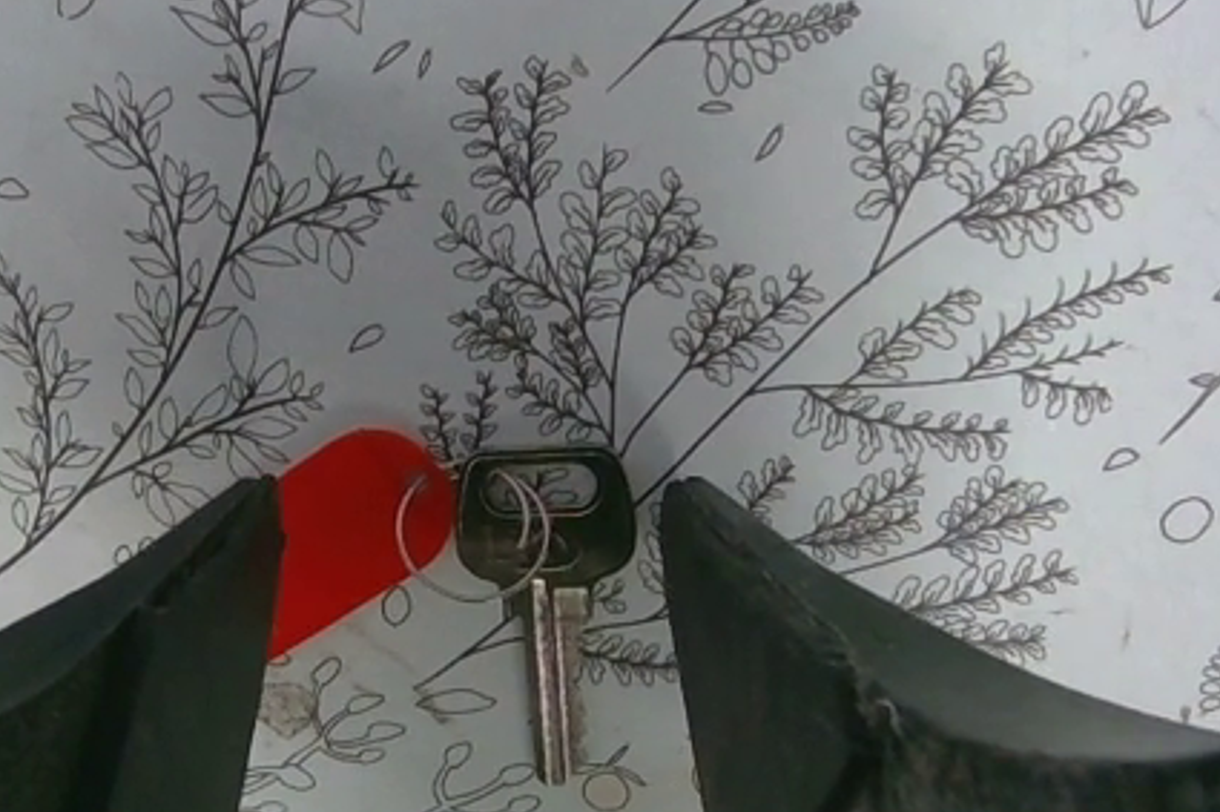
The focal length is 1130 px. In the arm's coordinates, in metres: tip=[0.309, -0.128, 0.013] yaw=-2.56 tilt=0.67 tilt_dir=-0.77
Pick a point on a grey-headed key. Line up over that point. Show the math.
Grey-headed key: at (587, 537)
Going straight down, the gripper lands at: (480, 489)
Offset right in the picture ≈ 0.014 m
Offset up in the picture ≈ -0.007 m
Picture right, in the arm's axes = (cos(yaw), sin(yaw)) = (cos(-2.56), sin(-2.56)) = (-0.836, -0.549)
Picture up, in the arm's axes = (-sin(yaw), cos(yaw)) = (0.549, -0.836)
Move = offset right · picture right + offset up · picture up = 0.014 · (-0.836, -0.549) + (-0.007) · (0.549, -0.836) = (-0.016, -0.002) m
Target = tip + move = (0.309, -0.128) + (-0.016, -0.002) = (0.293, -0.130) m
Length of the move = √((-0.016)² + (-0.002)²) = 0.016 m
Lined up to begin with (within 0.02 m)? 0.016 < 0.02, so yes
